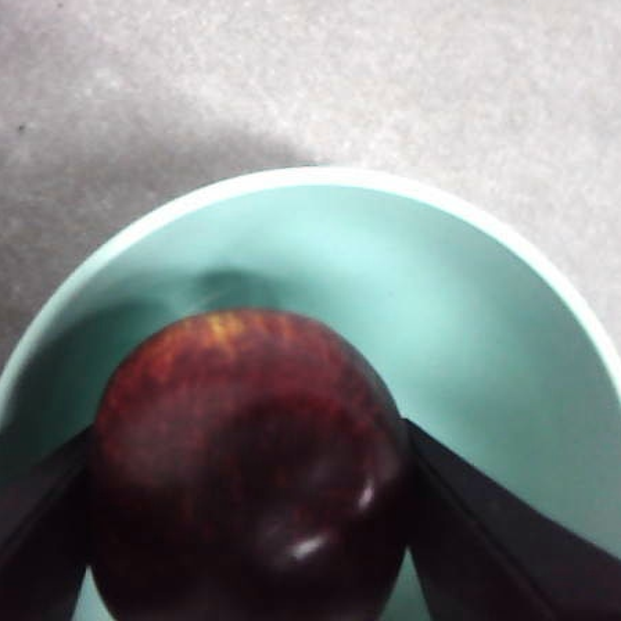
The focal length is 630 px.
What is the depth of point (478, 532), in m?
0.085
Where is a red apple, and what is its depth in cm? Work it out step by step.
Pixel: (251, 460)
Opposite edges: (90, 465), (409, 465)
Apparent size = 409 - 90 = 319 px
Actual size ~ 5.1 cm
Depth = focal length * actual size / apparent size = 630 * 5.1 / 319 = 10.1 cm
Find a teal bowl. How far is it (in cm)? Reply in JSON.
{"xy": [492, 354], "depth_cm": 13.8}
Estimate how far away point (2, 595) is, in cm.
8.2
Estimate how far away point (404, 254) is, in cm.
13.5
